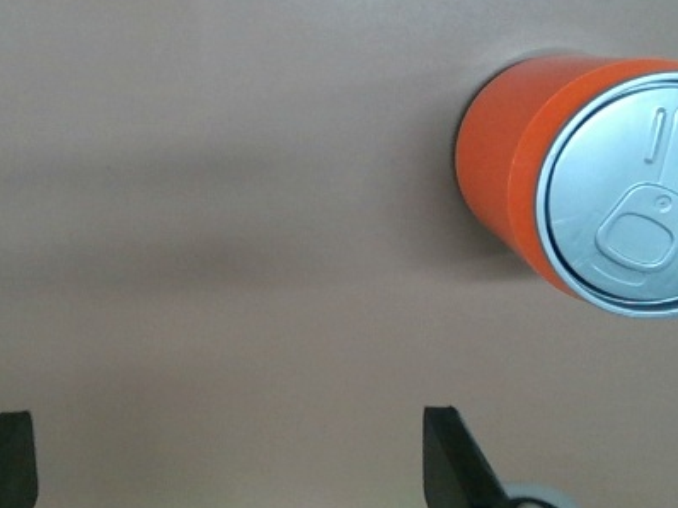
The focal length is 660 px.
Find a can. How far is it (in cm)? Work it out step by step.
Pixel: (634, 176)
Opposite edges: (571, 292), (674, 60)
Size in pixels = √((674 - 571)² + (292 - 60)²) = 254 px
Physical size ≈ 16.5 cm
Depth = focal length · physical size / size in pixels = 660 · 16.5 / 254 = 42.9 cm
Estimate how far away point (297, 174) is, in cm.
64.3
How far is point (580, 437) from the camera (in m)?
0.679
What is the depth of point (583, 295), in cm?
44.3
